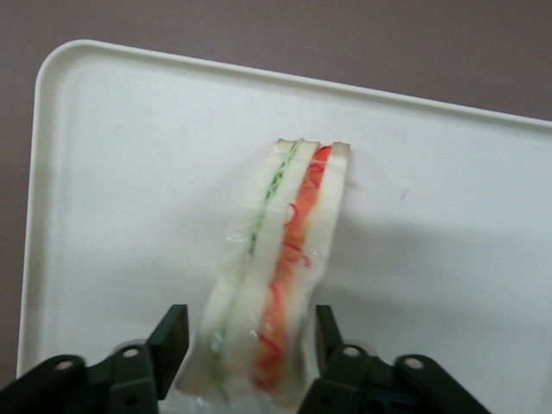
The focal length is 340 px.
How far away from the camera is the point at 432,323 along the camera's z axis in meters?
0.23

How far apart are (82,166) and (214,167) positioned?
91 millimetres

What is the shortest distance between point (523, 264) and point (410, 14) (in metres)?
0.17

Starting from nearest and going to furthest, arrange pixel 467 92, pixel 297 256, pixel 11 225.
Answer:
pixel 297 256, pixel 467 92, pixel 11 225

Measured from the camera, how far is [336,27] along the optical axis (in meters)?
0.21

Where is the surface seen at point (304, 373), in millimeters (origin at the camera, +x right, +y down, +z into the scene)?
(12, 73, 151)

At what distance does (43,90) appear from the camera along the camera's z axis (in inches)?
8.45

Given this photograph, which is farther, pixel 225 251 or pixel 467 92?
pixel 467 92

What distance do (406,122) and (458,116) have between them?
3.2 centimetres

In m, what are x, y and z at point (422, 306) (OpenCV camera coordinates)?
(0.097, 0.064, 0.224)

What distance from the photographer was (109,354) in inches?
9.53

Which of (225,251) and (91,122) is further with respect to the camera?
(91,122)

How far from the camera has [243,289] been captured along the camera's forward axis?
0.15m

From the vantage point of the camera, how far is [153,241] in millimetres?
230

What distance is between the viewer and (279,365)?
146 mm

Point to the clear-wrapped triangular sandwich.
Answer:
(276,267)

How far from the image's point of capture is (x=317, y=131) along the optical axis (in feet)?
0.70

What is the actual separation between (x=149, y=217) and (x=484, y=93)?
0.753 feet
